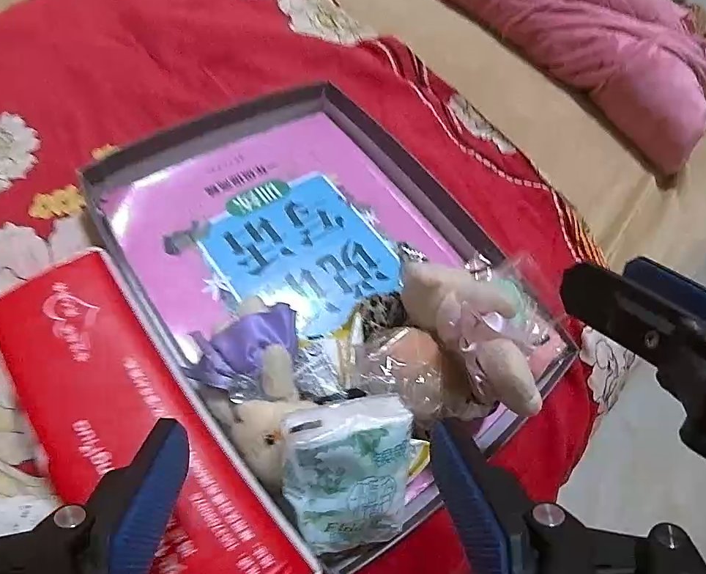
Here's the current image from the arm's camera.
the point at <650, 79> distance from viewpoint (cm) = 46.3
the red tissue box at <97, 382>/the red flowered blanket at <113, 44> farther from lens = red flowered blanket
the tissue pack at <354, 471> camera range (cm) = 17.7
